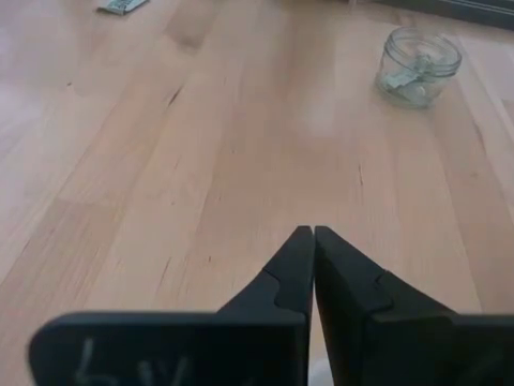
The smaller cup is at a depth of 33 cm.
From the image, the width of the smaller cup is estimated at 7 cm.
